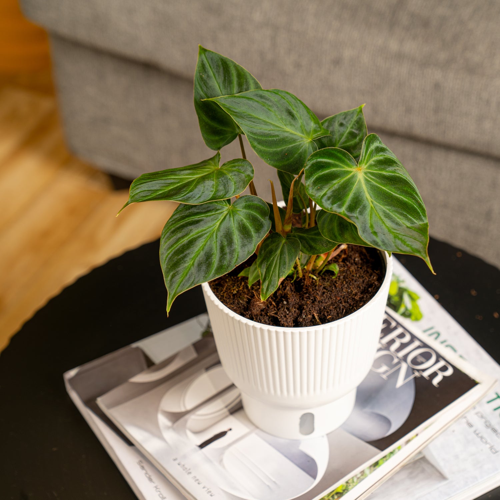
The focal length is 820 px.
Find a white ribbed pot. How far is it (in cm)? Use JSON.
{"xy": [298, 364], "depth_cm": 63.4}
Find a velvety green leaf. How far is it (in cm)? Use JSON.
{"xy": [371, 196], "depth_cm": 54.2}
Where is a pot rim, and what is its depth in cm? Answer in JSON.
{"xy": [315, 326], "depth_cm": 61.0}
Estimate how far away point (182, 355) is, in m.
0.814
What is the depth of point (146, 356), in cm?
81.8
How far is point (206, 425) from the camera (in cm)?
74.5
